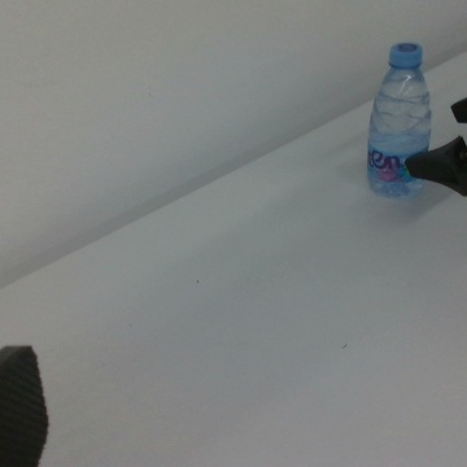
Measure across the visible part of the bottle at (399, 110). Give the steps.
Real size: about 16.6 cm
Edges: (396, 198), (403, 43)
Apparent size = sqrt((403 - 396)^2 + (198 - 43)^2) = 155 px
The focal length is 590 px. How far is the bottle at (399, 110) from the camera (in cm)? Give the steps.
Distance = focal length * real size / apparent size = 590 * 16.6 / 155 = 63.2 cm
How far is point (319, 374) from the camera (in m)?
0.50
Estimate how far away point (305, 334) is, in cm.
53.2
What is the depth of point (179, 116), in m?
0.71
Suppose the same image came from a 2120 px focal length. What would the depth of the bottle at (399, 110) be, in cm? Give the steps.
Distance = focal length * real size / apparent size = 2120 * 16.6 / 155 = 227.0 cm
